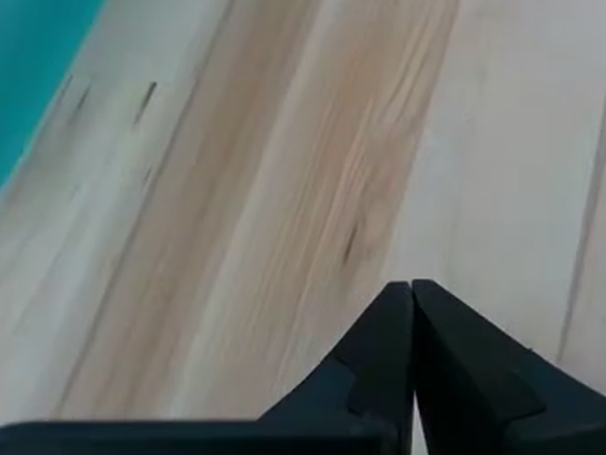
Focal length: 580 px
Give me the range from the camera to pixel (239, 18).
18.8 centimeters
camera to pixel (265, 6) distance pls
18.6 centimeters
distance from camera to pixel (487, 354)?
7.2 centimeters
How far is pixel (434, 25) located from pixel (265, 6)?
5.8 centimeters
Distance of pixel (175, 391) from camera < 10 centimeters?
No
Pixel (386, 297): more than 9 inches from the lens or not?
No
